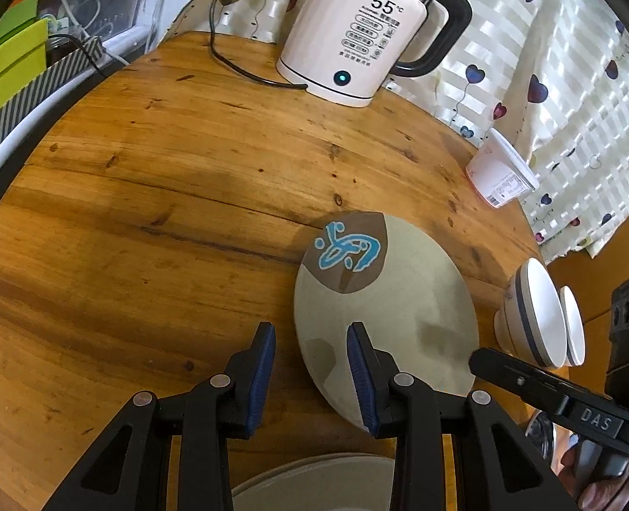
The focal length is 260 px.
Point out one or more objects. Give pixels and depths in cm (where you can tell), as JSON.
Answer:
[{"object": "blue band", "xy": [523, 317]}, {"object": "label", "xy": [508, 189], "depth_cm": 30.7}, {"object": "round wooden table", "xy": [161, 233], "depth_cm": 13.4}, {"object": "white electric kettle", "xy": [353, 36]}]

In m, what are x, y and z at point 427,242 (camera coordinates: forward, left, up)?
(0.196, -0.090, 0.011)

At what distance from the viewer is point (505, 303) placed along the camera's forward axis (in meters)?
0.192

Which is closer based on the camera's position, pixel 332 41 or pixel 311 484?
pixel 311 484

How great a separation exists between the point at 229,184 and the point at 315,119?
0.140 metres

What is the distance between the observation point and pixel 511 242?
33.1cm

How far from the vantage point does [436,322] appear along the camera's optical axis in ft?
0.568

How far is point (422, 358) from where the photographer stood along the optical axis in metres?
0.156

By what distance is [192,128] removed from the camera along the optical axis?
0.181 m

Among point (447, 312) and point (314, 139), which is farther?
point (314, 139)

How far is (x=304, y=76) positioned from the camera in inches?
10.64

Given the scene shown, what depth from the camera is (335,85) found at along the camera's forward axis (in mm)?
271

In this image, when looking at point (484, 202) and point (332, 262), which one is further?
point (484, 202)

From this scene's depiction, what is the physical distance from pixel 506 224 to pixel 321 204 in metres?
0.354

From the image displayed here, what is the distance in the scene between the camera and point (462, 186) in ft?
1.081

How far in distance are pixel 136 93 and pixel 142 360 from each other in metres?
0.242

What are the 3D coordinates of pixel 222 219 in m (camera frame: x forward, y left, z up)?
(0.154, 0.057, 0.023)

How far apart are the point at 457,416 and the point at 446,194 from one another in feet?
0.945
